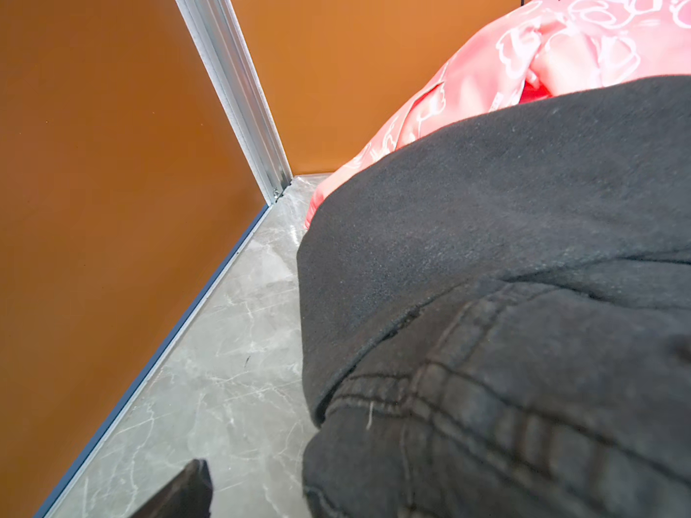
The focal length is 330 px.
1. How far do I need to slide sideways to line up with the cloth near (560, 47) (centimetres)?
right by 11.5
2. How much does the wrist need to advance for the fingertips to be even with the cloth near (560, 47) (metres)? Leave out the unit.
0.177
